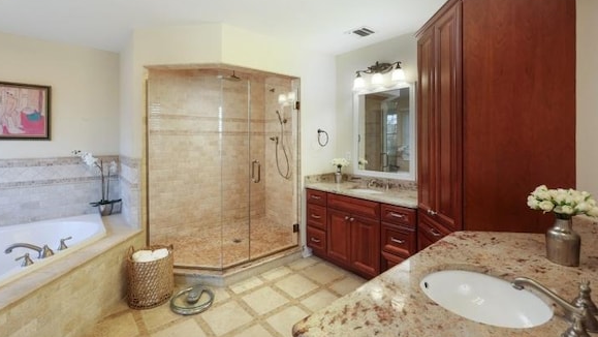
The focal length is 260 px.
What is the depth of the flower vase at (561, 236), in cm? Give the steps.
Endpoints: (563, 214), (563, 265)
Actual size ≈ 21.5 cm
Size in the image = 265 - 214 = 51 px
Depth = focal length * actual size / size in the image = 260 * 21.5 / 51 = 109.6 cm
